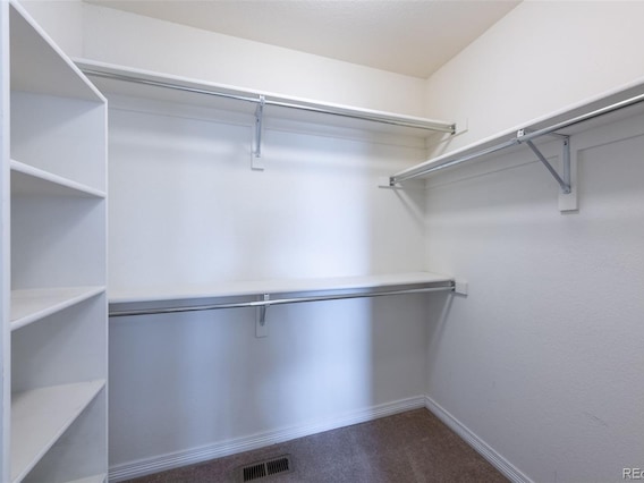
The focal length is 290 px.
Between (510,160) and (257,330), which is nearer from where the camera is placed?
(510,160)

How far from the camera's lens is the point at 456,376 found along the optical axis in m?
1.71

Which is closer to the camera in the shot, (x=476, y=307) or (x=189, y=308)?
(x=189, y=308)

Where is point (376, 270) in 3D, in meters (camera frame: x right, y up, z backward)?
(0.37, -0.19, -1.90)

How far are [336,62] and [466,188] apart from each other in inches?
44.2

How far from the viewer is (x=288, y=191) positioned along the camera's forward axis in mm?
1701

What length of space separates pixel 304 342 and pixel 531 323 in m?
1.19

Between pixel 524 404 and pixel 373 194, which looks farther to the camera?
pixel 373 194

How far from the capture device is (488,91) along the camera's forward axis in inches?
59.9

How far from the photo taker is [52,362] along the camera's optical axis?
106 cm

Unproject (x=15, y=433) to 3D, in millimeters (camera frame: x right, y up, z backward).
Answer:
(-838, -527, -821)

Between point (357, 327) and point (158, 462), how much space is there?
4.14 ft

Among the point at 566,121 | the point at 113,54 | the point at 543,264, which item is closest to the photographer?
the point at 566,121

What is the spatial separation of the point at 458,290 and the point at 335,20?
1635 millimetres

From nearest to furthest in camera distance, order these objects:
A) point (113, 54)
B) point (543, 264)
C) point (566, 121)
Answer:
point (566, 121) → point (543, 264) → point (113, 54)

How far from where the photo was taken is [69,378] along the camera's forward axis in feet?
3.52

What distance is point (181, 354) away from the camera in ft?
5.04

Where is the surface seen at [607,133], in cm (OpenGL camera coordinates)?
(104, 39, -100)

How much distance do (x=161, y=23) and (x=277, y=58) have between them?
1.95ft

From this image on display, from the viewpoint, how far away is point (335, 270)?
1.80 meters

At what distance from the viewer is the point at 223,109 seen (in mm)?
1565

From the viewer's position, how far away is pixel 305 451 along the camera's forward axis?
159 centimetres

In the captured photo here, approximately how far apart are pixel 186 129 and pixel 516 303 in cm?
189
